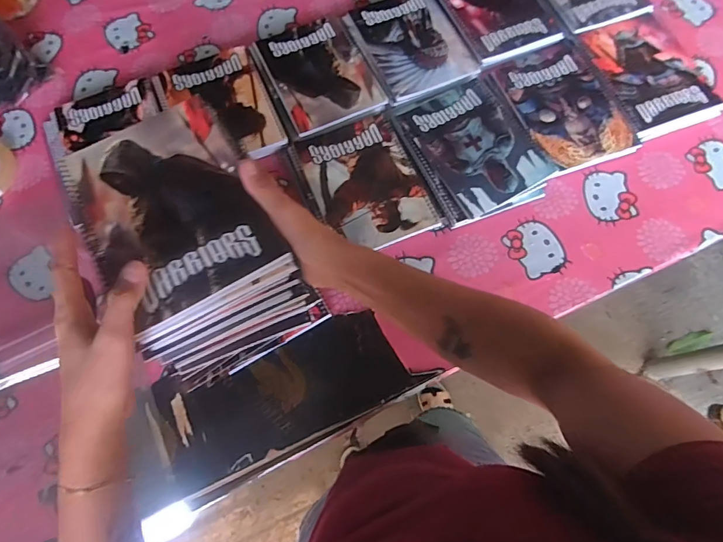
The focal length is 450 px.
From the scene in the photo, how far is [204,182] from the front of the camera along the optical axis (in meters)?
0.411

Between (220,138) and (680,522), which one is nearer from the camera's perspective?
(680,522)

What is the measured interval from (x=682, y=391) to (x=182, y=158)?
1.727 meters

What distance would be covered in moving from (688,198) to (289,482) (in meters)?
1.219

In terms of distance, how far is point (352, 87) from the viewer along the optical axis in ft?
2.261

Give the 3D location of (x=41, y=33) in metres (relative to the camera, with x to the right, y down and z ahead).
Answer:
(-0.571, -0.423, 0.768)

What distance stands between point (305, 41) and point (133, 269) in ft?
1.792

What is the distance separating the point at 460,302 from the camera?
0.395 meters

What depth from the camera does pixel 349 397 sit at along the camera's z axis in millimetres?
569

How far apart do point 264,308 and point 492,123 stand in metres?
0.450

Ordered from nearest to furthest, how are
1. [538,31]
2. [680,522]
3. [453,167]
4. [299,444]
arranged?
1. [680,522]
2. [299,444]
3. [453,167]
4. [538,31]

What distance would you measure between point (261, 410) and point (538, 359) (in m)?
0.347

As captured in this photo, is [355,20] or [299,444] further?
[355,20]

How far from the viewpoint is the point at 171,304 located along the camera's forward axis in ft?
1.235

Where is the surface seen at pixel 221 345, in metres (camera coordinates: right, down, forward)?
(-0.149, 0.078, 0.475)

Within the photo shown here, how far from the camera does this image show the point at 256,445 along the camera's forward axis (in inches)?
21.57

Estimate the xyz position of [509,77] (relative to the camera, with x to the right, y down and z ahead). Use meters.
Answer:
(0.233, -0.306, 0.698)

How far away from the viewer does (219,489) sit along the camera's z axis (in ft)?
1.748

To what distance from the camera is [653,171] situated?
2.222 feet

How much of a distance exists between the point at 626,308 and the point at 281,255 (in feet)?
5.039

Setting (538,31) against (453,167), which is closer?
(453,167)

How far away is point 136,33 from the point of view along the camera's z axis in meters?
0.765

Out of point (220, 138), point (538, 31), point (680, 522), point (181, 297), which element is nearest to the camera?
point (680, 522)
